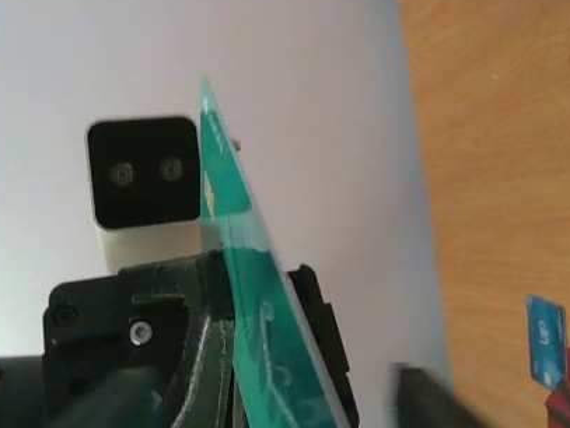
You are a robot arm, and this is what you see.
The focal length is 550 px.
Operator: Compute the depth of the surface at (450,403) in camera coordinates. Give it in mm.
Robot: Roughly 78 mm.
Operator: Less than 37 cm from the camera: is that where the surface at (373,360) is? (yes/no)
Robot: No.
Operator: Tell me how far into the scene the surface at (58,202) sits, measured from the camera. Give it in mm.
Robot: 729 mm, roughly.
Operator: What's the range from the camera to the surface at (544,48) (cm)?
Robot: Its depth is about 46.4 cm.
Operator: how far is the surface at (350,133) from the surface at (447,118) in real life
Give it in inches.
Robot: 6.9 in
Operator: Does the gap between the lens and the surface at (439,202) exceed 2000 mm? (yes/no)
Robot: No.
